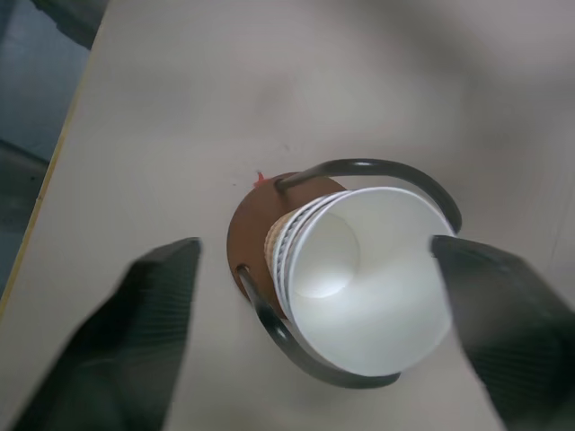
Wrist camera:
Quick one: depth of the spot at [473, 92]? I need it in centimeters. Number only.

28.9

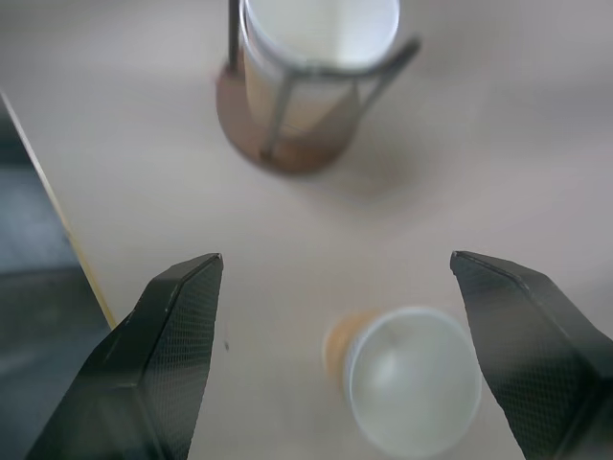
Quick one: depth of the holder located at [288, 144]? I need it in centimeters. Number only.

27.9

